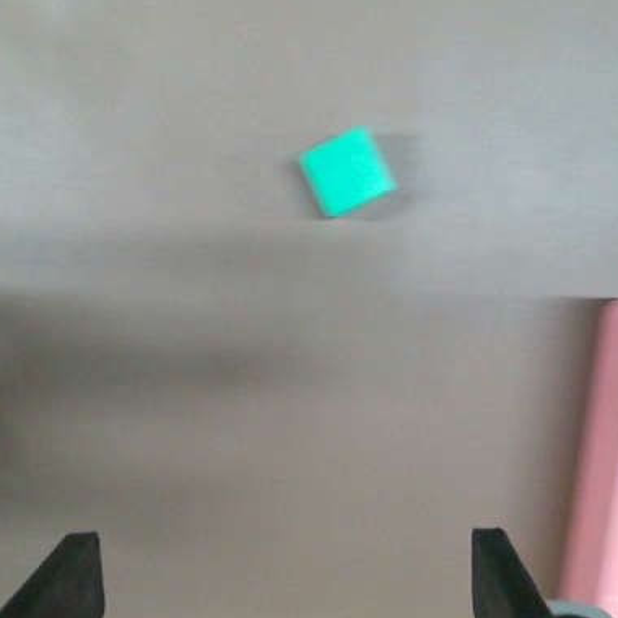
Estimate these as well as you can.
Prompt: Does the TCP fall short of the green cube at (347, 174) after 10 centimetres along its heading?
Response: yep

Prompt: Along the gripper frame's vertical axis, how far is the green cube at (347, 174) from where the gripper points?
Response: 12.1 centimetres up

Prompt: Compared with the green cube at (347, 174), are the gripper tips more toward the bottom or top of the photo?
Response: bottom

